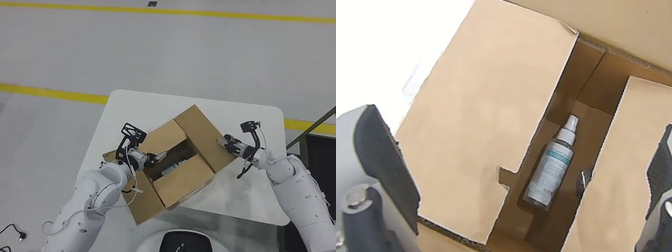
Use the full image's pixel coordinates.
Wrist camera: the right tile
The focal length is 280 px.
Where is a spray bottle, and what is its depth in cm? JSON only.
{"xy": [550, 165], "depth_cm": 37.2}
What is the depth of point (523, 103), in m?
0.269
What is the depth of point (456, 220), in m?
0.237
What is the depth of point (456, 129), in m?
0.260
